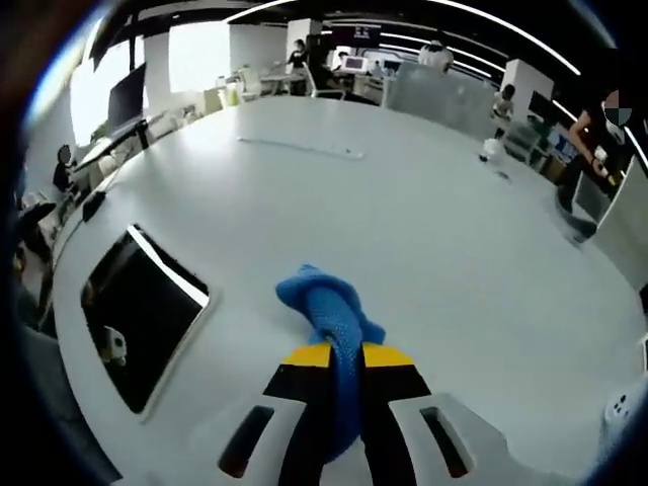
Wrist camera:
From the lens, the point at <312, 238> is about 23 cm away.
Between the point at <312, 238> and the point at <327, 198>, the distance is 7 cm.
The point at <413, 90> has a depth from the camera of 70 cm.
In camera coordinates, the point at <200, 233> has a depth of 22 cm.
Comparing the point at <454, 300> with the point at <288, 90>, the nearer to the camera is the point at <454, 300>.
